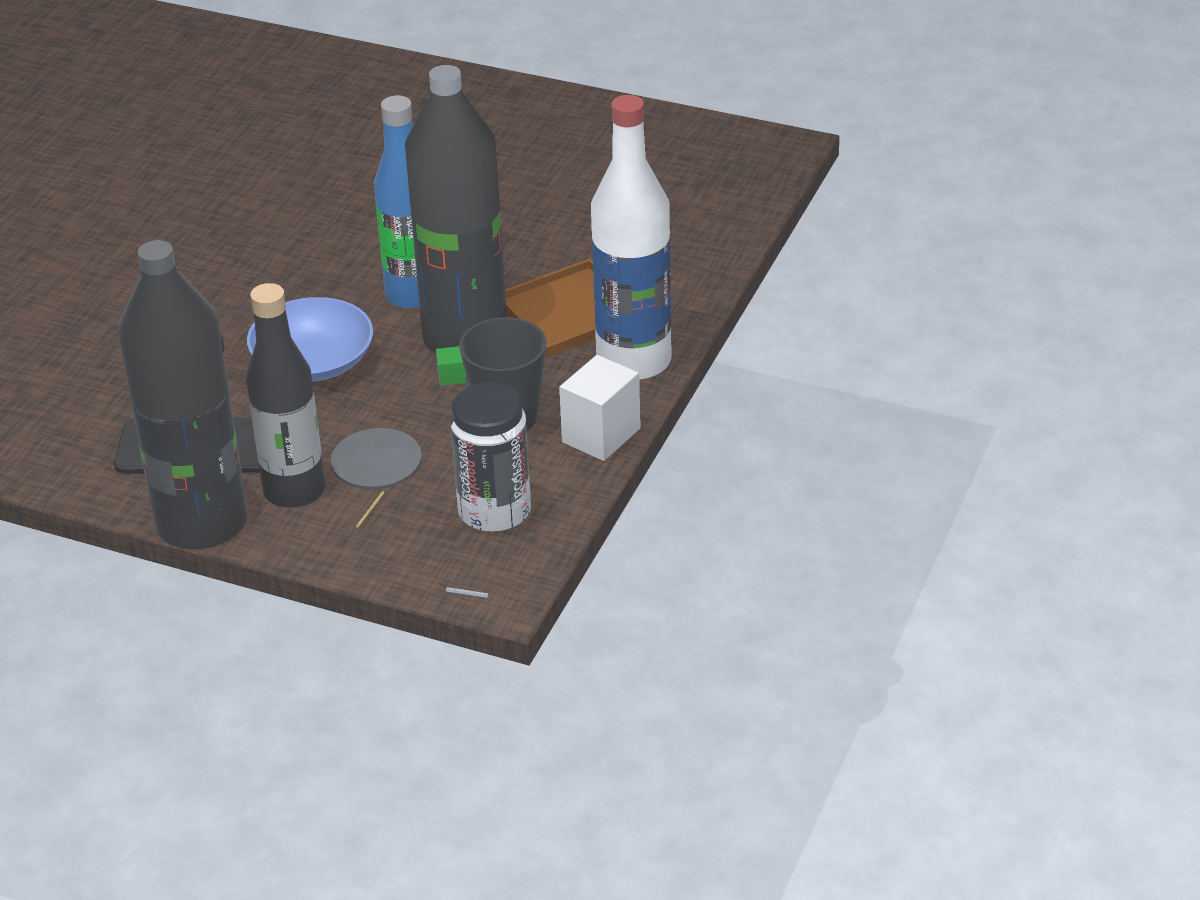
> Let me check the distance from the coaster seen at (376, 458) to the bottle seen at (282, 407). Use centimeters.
15
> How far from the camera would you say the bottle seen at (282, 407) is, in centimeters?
235
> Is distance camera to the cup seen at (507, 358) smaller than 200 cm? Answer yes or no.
no
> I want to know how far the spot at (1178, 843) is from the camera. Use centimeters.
292
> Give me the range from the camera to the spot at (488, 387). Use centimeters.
235
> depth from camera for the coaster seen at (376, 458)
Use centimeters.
248
